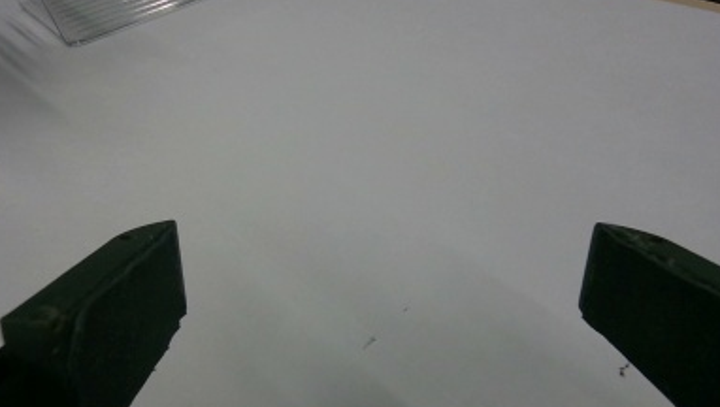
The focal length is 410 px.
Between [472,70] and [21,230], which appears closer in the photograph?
[21,230]

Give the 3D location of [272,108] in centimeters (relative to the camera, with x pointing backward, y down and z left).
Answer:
(-23.8, -5.6, 5.1)

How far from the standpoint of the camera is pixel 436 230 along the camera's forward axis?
7.21 inches

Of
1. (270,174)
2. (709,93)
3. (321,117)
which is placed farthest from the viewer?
(709,93)

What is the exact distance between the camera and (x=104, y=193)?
0.627ft

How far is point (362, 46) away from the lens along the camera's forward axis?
11.35 inches

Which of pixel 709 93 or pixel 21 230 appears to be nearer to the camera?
pixel 21 230

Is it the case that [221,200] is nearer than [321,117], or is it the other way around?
[221,200]

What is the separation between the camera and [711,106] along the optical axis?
0.820 feet

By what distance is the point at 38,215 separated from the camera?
18.1 centimetres

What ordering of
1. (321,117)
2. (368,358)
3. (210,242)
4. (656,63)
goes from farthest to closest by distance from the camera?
(656,63)
(321,117)
(210,242)
(368,358)

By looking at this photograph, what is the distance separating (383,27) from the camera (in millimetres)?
307

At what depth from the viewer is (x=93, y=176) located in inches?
7.80

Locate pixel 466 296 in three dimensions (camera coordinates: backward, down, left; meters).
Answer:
(-0.162, 0.037, -0.042)

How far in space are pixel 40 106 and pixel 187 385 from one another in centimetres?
20.2

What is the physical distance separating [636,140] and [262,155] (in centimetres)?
20.1

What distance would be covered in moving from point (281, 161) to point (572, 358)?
0.498ft

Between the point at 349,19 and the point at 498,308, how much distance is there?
0.245 metres

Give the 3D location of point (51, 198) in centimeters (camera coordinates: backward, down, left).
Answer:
(-18.8, -0.2, 14.6)

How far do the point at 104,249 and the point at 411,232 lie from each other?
5.08 inches

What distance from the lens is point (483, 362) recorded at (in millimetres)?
145

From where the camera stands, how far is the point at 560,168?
21.1 cm

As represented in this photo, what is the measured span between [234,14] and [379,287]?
26.0cm
